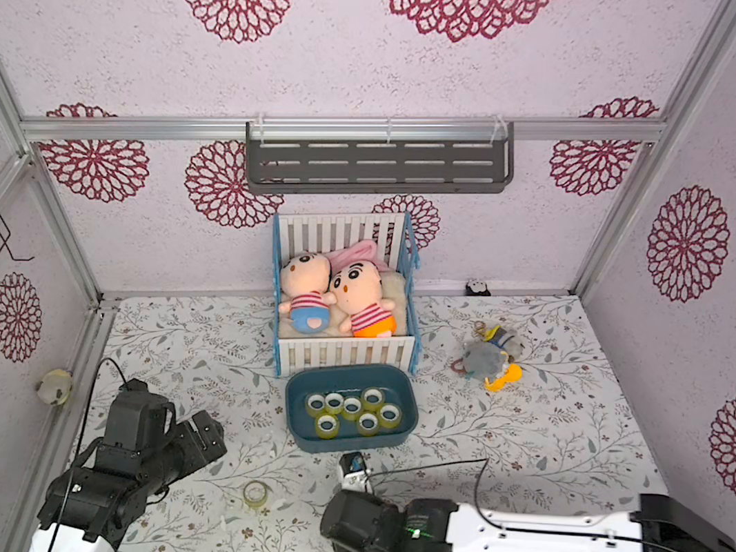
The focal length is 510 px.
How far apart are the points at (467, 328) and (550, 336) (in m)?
0.184
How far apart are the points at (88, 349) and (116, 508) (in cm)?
75.5
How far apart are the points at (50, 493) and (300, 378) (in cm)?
56.7
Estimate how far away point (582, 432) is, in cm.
100.1
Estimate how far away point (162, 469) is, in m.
0.614
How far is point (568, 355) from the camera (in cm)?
113.1
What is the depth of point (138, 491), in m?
0.532
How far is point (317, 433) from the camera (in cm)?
99.8
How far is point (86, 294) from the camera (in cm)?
124.4
